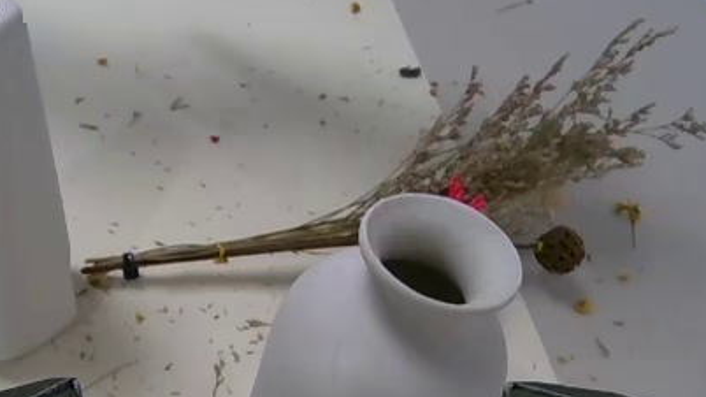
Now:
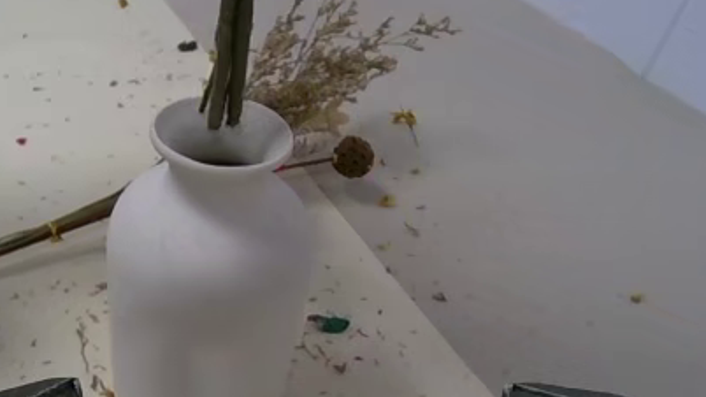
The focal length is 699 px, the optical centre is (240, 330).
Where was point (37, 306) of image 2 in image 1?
[183, 327]
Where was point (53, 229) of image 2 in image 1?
[221, 250]
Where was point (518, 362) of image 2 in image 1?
out of view
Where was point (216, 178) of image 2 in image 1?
[415, 304]
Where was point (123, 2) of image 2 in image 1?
[356, 8]
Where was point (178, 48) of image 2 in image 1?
[399, 72]
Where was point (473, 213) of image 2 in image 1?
[679, 347]
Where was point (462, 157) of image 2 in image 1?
[684, 275]
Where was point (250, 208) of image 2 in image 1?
[447, 344]
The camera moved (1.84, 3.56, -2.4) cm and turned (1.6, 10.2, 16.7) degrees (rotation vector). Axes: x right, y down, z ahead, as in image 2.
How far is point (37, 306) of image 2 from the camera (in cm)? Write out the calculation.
Same point in image 1: (183, 327)
Lens distortion: small
With the camera's turn undone = (183, 327) rotated by (-1.6, -10.2, -16.7) degrees = (61, 382)
Parallax in y = 382 − 306 = 76 px
Pixels from centre = 382 − 330 = 52 px
Depth = (focal length × move down − pixels from centre × move ahead) ÷ parallax = (699 × 3.56 − 52 × (-2.4)) ÷ 76 = (2488.44 − (-124.8)) ÷ 76 = 2613.24 ÷ 76 = 34.4 cm
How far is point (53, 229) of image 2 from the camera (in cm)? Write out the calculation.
Same point in image 1: (221, 250)
Lens distortion: small
With the camera's turn undone = (221, 250) rotated by (-1.6, -10.2, -16.7) degrees = (76, 295)
Parallax in y = 295 − 229 = 66 px
Pixels from centre = 295 − 330 = -35 px
Depth = (focal length × move down − pixels from centre × move ahead) ÷ parallax = (699 × 3.56 − (-35) × (-2.4)) ÷ 66 = (2488.44 − 84) ÷ 66 = 2404.44 ÷ 66 = 36.4 cm
